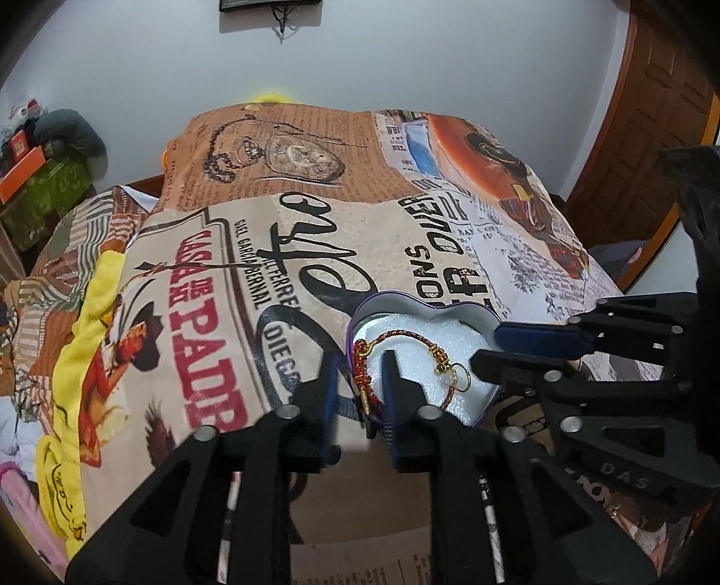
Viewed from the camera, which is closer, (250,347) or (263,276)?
(250,347)

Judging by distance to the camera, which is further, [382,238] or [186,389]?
[382,238]

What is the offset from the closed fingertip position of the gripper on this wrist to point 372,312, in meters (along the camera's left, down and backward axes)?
(-0.008, -0.022, -0.036)

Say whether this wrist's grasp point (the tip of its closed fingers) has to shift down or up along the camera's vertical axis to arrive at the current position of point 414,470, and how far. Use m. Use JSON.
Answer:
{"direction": "down", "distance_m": 0.019}

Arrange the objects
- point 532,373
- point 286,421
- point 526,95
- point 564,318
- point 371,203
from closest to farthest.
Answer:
point 286,421
point 532,373
point 564,318
point 371,203
point 526,95

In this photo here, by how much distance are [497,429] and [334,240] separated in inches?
8.11

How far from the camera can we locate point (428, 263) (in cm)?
22.8

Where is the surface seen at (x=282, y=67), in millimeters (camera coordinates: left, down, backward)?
(324, -924, -840)

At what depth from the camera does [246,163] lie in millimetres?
351

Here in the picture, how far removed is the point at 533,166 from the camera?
1481 millimetres

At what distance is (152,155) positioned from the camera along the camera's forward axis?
3.046 ft

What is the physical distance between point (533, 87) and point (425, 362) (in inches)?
68.67

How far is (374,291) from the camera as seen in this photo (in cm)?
20.0

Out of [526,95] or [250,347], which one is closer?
[250,347]

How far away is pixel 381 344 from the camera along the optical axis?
0.514 feet

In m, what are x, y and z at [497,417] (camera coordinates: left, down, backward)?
(-0.087, 0.082, -0.148)

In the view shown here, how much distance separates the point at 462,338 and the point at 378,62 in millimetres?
1256

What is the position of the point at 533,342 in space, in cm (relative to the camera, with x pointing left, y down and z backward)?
(-9.4, 2.9, -12.8)

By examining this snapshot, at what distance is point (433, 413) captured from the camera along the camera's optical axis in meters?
0.079

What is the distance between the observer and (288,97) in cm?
96.0

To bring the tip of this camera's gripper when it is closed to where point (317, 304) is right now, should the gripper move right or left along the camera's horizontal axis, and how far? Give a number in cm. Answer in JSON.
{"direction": "left", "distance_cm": 3.0}

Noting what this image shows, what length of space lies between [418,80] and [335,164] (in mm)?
1019

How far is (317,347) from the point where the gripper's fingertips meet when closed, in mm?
54

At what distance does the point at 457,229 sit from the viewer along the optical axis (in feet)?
0.944

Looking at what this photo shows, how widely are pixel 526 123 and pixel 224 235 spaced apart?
1.754m

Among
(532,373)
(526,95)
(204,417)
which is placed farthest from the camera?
(526,95)

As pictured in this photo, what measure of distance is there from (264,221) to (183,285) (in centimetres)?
11.6
